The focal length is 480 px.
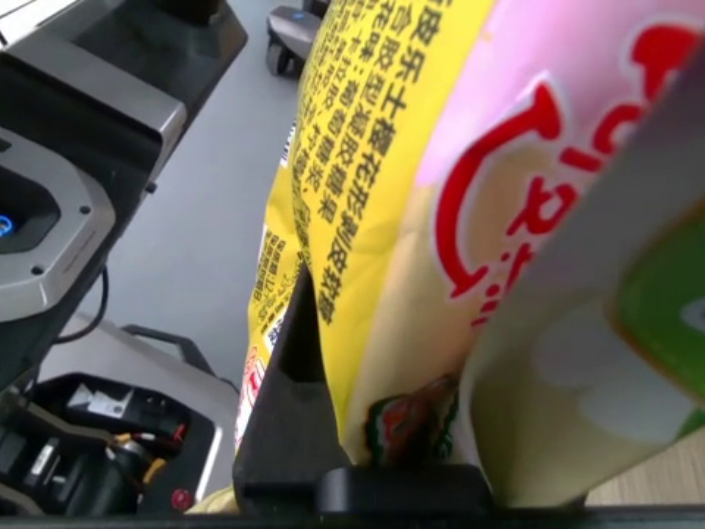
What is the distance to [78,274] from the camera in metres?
0.34

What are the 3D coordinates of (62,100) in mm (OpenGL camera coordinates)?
(-242, 137, -390)

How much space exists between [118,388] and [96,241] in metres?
0.64

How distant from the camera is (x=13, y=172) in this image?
33.4 centimetres

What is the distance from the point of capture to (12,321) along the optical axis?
11.68 inches

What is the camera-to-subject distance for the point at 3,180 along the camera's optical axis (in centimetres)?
33.1

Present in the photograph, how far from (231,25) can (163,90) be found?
0.528 ft

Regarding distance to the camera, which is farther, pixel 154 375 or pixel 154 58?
pixel 154 375

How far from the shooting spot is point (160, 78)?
0.46 m

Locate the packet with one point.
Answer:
[454, 219]

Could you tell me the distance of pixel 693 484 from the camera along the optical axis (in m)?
0.41

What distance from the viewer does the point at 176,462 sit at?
2.746 ft

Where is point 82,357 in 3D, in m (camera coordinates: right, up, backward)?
(-0.509, -0.177, -0.886)

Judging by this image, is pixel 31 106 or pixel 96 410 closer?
pixel 31 106

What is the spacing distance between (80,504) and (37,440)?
0.13 metres

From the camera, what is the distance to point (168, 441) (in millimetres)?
849

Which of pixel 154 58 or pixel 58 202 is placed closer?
pixel 58 202

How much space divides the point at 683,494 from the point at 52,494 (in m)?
0.84
